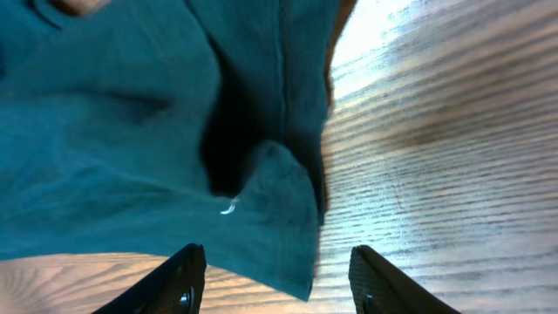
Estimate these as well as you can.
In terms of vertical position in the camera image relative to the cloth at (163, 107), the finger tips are further down.
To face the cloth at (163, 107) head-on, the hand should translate 6.1 centimeters left and 3.2 centimeters up.
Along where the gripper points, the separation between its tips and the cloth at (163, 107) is 7.6 centimeters.
